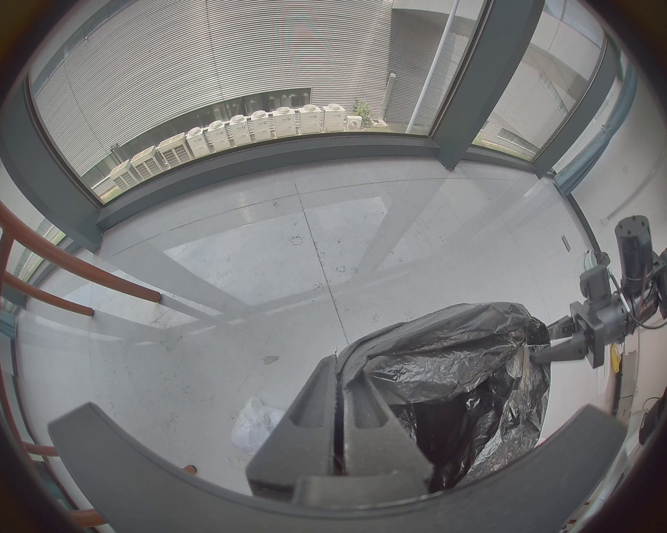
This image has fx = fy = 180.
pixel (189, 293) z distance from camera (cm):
35.4
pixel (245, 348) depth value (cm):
32.8
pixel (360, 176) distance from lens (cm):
54.7
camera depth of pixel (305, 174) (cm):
52.8
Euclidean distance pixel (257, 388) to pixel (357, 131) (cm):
81.1
